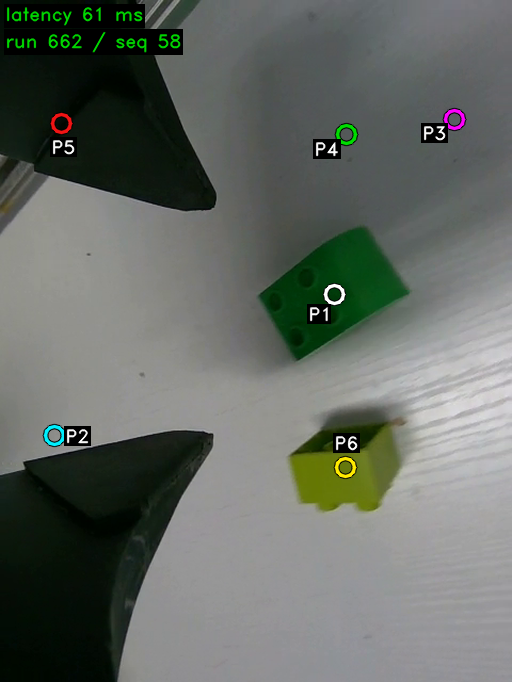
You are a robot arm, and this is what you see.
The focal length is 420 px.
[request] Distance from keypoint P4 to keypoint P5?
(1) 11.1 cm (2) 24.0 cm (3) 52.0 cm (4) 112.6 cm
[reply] 1
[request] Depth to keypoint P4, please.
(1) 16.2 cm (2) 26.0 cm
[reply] 1
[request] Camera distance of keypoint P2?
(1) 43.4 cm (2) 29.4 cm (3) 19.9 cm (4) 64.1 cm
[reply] 2
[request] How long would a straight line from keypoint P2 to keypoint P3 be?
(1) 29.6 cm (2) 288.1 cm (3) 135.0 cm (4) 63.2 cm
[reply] 1
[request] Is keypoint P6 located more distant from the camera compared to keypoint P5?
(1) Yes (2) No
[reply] 1
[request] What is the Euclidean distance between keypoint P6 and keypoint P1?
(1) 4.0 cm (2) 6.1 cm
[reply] 2
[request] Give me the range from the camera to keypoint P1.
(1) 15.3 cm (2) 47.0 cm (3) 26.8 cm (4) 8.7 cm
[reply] 1
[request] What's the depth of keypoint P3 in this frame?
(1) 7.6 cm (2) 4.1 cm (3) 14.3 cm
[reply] 3
